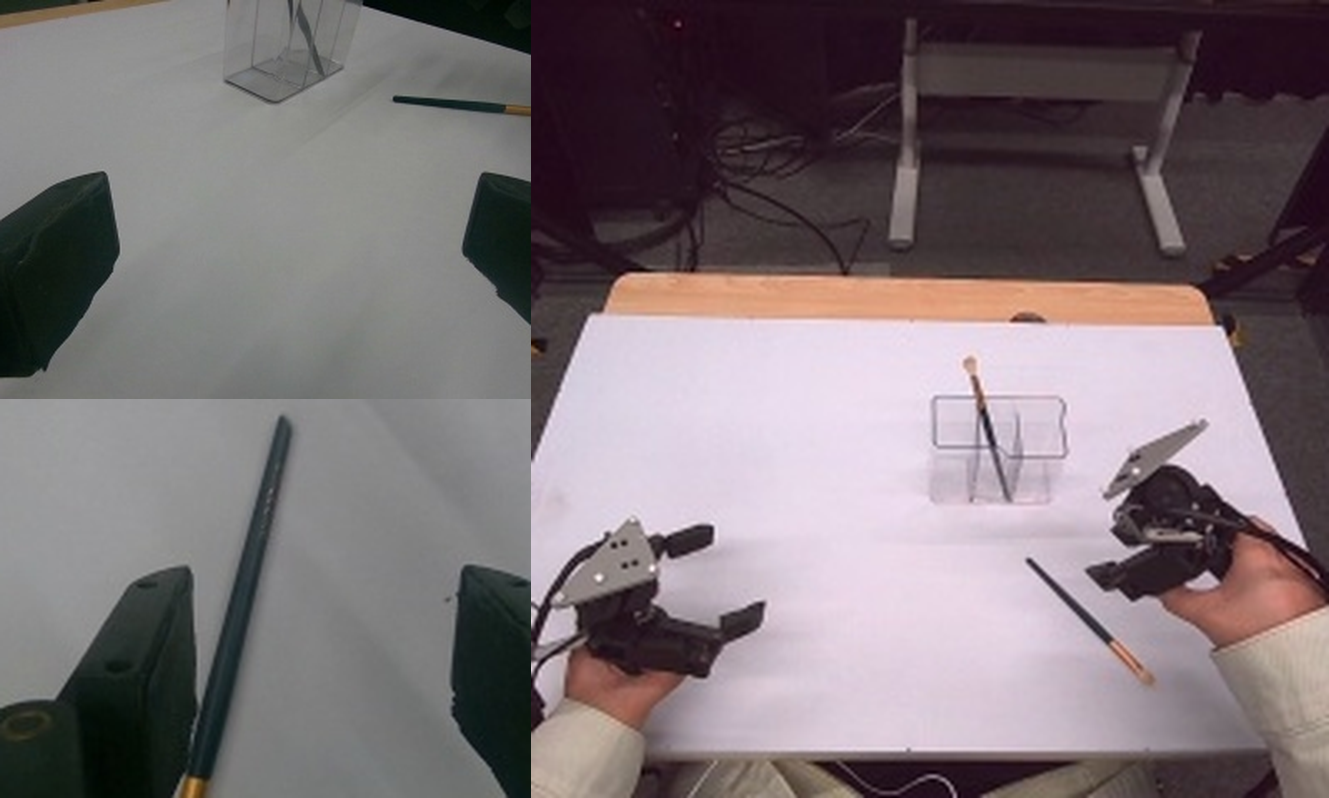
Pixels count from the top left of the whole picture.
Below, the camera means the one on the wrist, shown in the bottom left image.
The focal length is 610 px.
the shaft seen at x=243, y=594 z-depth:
18.4 cm
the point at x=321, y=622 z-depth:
18.5 cm
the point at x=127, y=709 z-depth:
7.0 cm
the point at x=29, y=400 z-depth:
19.1 cm
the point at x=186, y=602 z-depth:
9.4 cm
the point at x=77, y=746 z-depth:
6.4 cm
